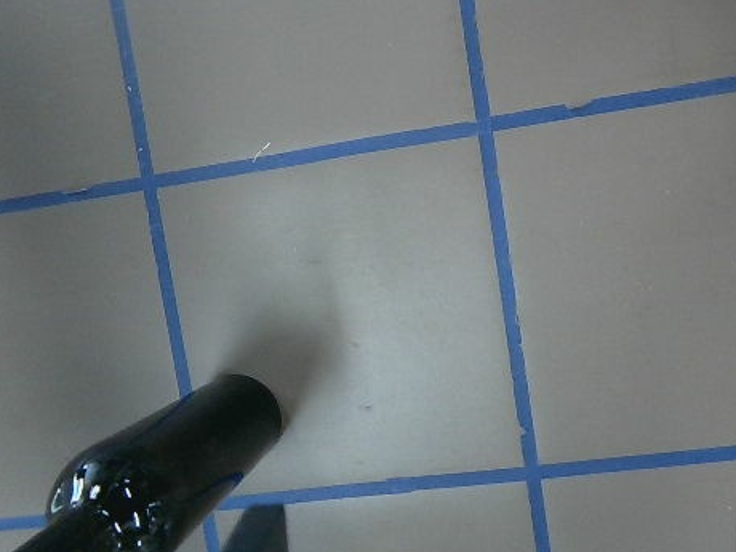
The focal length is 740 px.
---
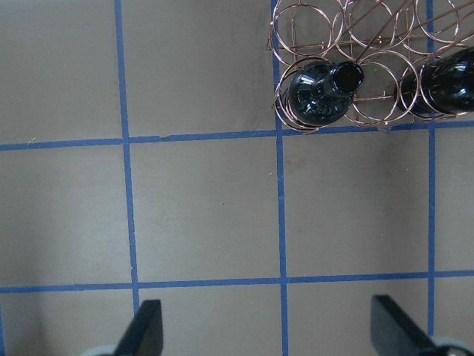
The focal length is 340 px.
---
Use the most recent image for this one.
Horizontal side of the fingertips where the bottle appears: right
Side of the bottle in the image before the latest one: left.
